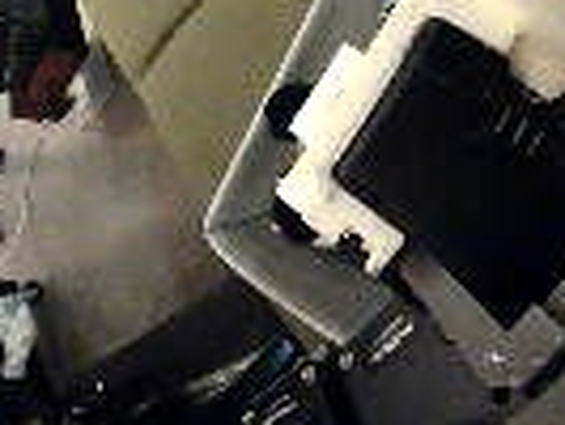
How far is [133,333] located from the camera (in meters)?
1.048

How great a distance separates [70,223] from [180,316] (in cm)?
91.1

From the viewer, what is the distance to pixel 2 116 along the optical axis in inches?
54.07

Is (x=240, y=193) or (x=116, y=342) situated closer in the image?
(x=240, y=193)

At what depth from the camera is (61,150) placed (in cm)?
114.1

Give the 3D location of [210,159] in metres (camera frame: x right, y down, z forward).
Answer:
(-0.088, -0.063, 0.380)

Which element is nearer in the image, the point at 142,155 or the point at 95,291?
the point at 142,155

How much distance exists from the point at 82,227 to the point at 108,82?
0.574 m

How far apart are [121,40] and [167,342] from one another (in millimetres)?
534

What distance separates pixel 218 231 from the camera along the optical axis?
0.182 meters

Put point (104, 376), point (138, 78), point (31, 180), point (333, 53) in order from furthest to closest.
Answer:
point (31, 180) > point (104, 376) > point (138, 78) > point (333, 53)

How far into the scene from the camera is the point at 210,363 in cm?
51.7

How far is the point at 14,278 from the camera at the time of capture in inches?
53.15

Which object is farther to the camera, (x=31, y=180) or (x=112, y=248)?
(x=31, y=180)

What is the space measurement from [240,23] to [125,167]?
0.825 m

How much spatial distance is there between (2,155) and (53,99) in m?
0.971

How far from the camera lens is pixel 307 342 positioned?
35.1cm

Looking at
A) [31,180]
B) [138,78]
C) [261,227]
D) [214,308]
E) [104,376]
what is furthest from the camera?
[31,180]

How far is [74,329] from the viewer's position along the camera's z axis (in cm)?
117.9

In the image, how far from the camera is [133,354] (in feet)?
1.930

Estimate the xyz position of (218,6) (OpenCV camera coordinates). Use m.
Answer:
(-0.080, -0.268, 0.354)

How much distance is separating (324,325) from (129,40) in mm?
493

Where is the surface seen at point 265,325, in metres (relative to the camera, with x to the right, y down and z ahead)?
(-0.022, 0.168, 0.480)
